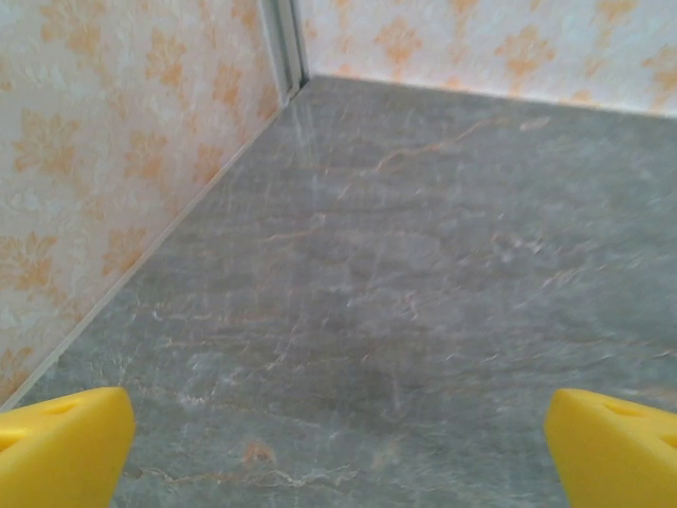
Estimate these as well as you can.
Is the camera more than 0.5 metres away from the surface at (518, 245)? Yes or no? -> No.
